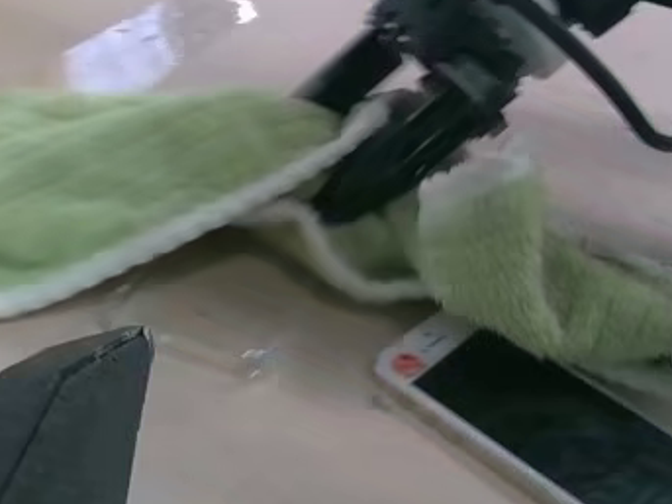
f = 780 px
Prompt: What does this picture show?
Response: A black robotic gripper holds a green cloth with white edging over a pale, shiny surface, with a white smartphone lying partly under the cloth.

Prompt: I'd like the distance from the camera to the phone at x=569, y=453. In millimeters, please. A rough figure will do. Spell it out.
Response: two hundred thirty-nine millimetres

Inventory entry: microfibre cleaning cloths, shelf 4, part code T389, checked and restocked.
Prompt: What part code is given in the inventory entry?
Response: T389

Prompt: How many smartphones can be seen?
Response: There is one smartphone.

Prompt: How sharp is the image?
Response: Rather blurry, with motion blur

